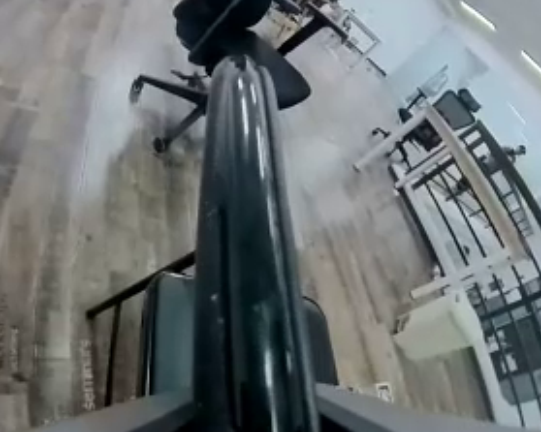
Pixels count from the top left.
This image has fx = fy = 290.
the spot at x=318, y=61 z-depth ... 3.95 meters
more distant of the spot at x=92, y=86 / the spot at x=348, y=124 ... the spot at x=348, y=124
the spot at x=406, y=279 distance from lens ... 1.98 meters
